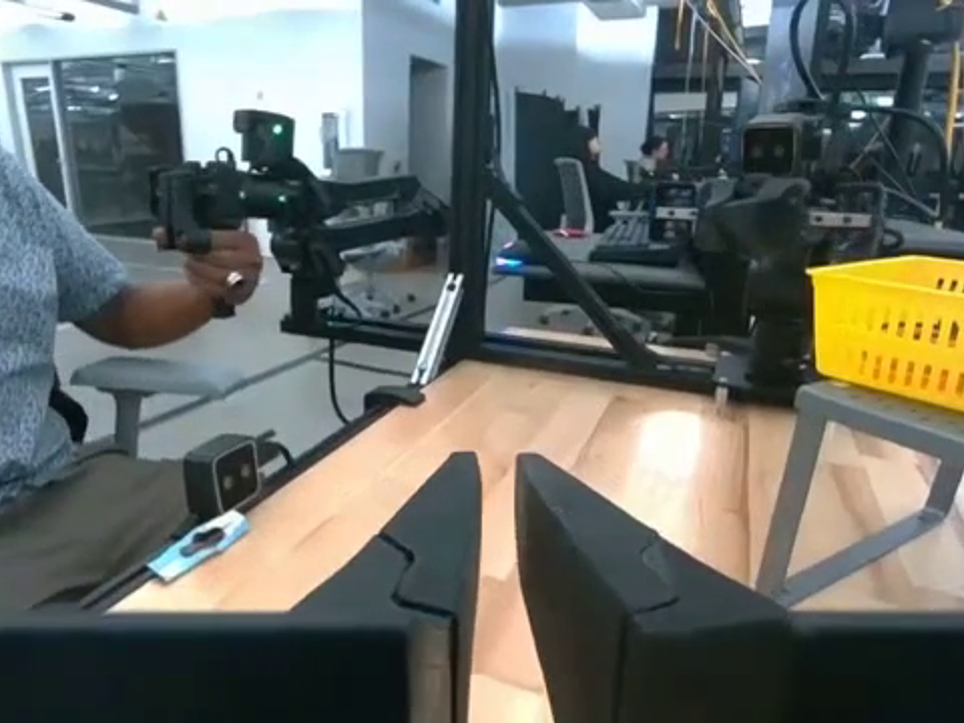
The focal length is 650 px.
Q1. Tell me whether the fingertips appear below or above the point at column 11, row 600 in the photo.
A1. above

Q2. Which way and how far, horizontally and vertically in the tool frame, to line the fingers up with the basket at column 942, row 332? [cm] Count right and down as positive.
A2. 22.3, 3.6

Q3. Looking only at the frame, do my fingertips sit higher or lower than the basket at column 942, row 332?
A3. lower

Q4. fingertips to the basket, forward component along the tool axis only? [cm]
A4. 19.5

